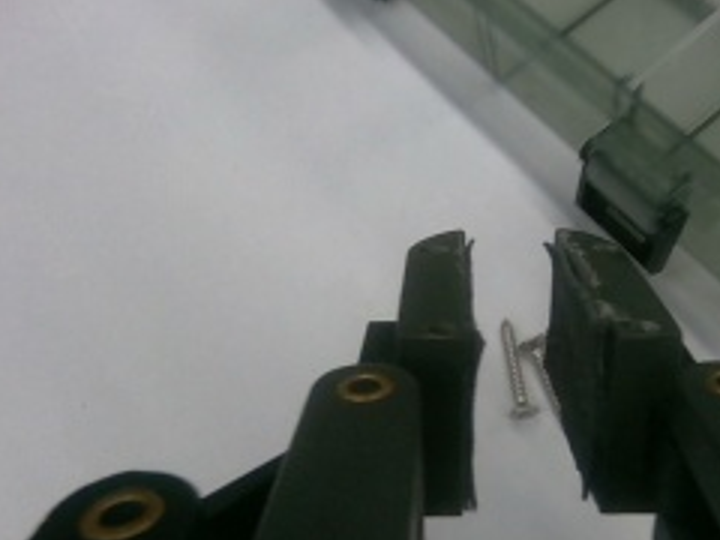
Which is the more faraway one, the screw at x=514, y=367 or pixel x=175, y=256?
pixel x=175, y=256
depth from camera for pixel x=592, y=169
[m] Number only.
0.137
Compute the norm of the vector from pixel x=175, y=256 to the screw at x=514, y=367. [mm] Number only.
99
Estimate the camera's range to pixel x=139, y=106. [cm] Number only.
21.7
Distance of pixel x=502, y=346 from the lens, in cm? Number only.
15.3
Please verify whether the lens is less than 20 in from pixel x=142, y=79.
yes
